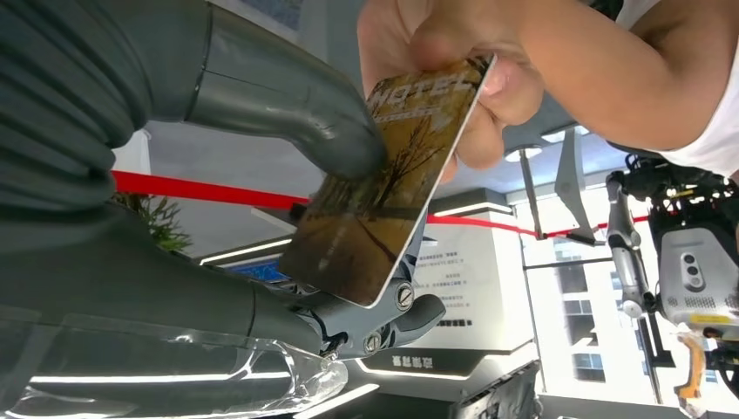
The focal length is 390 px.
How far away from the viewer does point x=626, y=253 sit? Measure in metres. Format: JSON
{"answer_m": 1.5}

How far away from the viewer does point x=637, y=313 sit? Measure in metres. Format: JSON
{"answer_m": 1.5}

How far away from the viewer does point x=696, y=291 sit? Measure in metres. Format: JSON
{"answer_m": 1.2}

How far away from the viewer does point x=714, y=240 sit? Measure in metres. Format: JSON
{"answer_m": 1.2}

